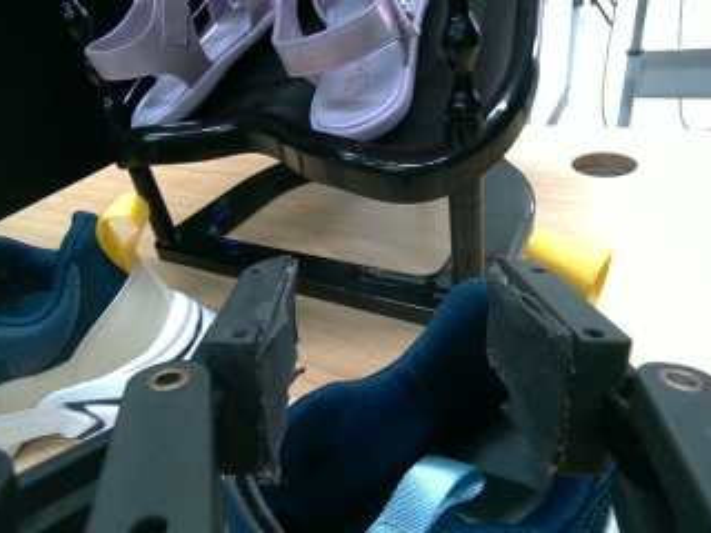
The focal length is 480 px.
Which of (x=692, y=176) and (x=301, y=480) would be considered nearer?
(x=301, y=480)

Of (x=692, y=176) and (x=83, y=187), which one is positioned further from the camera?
(x=83, y=187)

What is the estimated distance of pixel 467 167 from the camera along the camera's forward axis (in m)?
0.211

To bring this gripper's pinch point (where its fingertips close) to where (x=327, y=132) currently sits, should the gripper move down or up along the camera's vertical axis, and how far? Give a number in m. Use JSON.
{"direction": "up", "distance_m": 0.072}

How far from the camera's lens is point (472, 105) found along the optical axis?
0.201 metres

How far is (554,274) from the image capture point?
9.3 cm

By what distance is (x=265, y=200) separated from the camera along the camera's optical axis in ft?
1.433

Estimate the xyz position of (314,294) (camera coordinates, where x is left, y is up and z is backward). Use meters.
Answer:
(0.026, -0.018, -0.311)

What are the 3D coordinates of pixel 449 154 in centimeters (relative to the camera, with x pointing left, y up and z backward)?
(-4.1, 4.9, -20.9)

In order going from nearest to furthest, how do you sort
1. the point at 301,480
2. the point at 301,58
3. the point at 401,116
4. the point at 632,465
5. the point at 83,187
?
1. the point at 632,465
2. the point at 301,480
3. the point at 301,58
4. the point at 401,116
5. the point at 83,187

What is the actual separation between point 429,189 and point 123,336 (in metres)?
0.157

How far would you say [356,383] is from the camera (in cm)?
13.9

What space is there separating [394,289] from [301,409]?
0.176 meters

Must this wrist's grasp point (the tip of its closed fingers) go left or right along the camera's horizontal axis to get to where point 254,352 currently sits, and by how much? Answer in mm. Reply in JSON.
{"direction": "left", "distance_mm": 23}

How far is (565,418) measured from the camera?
7.4 cm

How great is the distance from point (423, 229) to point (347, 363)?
138 millimetres

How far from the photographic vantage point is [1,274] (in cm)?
24.0

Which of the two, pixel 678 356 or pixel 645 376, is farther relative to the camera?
pixel 678 356

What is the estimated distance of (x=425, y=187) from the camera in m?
0.214

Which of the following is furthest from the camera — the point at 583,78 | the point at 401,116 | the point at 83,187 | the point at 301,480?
the point at 583,78

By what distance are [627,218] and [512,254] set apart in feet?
0.322

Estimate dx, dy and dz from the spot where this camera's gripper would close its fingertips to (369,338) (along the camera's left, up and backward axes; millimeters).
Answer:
(0, -35, -161)

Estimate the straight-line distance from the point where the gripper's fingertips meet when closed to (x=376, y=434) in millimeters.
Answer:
52

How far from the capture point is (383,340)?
271 millimetres

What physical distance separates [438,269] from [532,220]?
7.5 cm

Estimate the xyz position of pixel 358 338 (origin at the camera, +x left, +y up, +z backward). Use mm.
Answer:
(-2, -41, -275)

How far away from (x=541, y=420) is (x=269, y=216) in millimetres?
355
